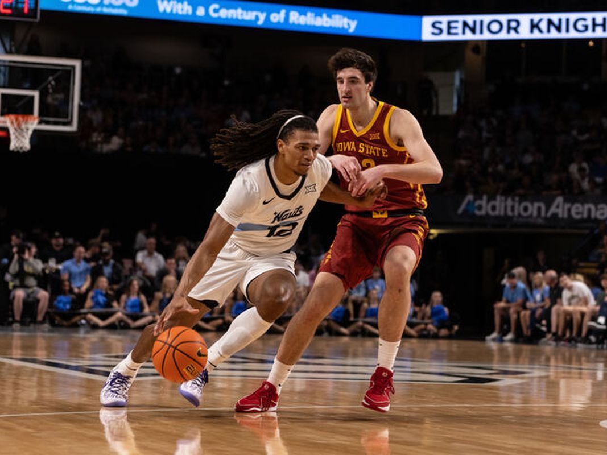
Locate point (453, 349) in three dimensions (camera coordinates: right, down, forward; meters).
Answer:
(2.12, 1.73, 14.82)

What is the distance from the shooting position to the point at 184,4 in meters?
23.5

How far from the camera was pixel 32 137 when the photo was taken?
2107cm

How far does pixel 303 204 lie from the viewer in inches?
241

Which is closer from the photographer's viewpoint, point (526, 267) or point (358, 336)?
point (358, 336)

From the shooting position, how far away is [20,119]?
16.1 meters

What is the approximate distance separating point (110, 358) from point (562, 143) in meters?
17.2

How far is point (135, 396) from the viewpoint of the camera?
6.73 meters

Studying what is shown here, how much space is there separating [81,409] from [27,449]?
153 cm

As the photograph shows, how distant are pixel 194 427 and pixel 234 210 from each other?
1.17m

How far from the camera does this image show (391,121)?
21.4 ft

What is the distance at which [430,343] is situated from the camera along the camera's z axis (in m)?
16.7

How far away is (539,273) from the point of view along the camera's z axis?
19371mm

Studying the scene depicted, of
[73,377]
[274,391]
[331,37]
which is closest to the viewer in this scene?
[274,391]

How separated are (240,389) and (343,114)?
2.11m

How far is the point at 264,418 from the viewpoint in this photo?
577 centimetres

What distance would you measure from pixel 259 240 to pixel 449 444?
1.83 metres

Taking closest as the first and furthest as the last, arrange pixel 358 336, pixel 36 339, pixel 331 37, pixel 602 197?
1. pixel 36 339
2. pixel 358 336
3. pixel 602 197
4. pixel 331 37

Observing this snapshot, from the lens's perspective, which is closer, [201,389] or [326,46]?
[201,389]

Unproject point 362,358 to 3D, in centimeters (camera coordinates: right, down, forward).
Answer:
(68, 150, 1197)

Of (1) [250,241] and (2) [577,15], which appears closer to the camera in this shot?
(1) [250,241]

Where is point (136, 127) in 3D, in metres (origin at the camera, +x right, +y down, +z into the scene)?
(-3.65, -2.19, 22.83)

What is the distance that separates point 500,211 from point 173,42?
10.2 metres
